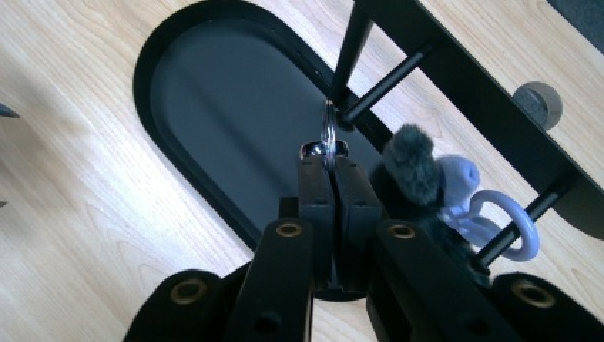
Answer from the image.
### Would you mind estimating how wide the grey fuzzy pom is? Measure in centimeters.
2.1 centimeters

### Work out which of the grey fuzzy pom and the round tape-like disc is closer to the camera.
the grey fuzzy pom

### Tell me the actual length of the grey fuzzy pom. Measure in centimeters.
3.7 centimeters

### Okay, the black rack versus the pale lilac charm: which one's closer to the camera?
the black rack

